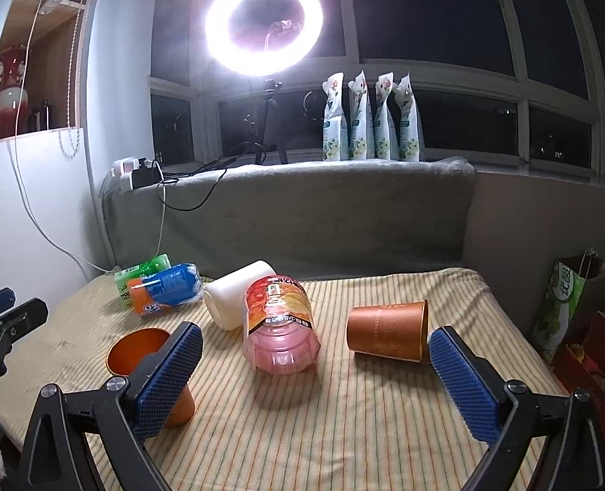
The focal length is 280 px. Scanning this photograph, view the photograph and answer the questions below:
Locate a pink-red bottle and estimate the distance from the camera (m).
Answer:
(281, 328), 0.257 m

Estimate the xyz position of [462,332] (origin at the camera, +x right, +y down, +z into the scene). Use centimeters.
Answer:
(20.4, 11.1, 29.8)

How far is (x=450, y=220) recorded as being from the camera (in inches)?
18.59

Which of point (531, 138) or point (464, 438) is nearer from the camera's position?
point (464, 438)

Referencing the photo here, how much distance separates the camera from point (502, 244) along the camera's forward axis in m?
0.468

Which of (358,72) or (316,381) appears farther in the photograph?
(358,72)

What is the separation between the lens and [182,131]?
3.738ft

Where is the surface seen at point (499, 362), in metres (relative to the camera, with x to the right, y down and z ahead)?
(0.222, 0.134, 0.235)

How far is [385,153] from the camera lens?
2.024 feet

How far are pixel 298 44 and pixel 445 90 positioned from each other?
90.3cm

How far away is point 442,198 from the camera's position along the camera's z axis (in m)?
0.460

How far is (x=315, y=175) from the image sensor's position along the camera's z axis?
1.597 ft

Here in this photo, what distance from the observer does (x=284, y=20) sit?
511 millimetres

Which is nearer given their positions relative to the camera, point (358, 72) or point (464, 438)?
point (464, 438)

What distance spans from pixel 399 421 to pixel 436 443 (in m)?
0.043

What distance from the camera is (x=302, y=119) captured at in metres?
1.216

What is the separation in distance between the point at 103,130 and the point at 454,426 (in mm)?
948

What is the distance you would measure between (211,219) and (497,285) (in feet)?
2.097
